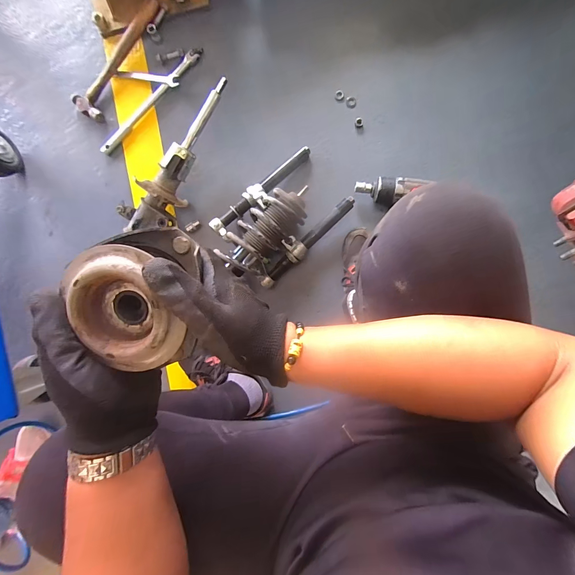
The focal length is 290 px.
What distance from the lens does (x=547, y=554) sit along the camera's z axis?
0.500 feet

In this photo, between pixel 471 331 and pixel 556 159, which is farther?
pixel 556 159

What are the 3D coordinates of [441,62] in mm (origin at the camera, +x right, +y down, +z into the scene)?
(407, -592, 768)

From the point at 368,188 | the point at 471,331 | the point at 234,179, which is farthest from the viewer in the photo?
the point at 234,179

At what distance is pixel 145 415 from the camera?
264mm

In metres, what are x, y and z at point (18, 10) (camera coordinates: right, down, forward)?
(-0.714, -0.737, 0.819)

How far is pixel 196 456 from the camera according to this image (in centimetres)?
37.5

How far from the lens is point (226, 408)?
1.858 ft

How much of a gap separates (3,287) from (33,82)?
0.565 metres

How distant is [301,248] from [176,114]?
497mm

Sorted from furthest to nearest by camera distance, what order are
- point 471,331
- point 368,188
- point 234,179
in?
point 234,179, point 368,188, point 471,331

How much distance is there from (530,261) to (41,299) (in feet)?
3.196

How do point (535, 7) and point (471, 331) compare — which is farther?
point (535, 7)

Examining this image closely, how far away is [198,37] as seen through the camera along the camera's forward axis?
788 mm

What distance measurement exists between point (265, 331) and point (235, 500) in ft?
0.945

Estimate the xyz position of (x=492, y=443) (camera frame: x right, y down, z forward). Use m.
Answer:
(0.202, 0.154, 0.274)

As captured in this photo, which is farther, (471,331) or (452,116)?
(452,116)

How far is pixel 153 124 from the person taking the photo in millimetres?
798

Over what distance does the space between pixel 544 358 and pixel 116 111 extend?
101.9 centimetres

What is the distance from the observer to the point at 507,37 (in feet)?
2.440

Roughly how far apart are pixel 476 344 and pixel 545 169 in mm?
795

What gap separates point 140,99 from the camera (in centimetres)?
79.6

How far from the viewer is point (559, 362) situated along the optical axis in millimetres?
215
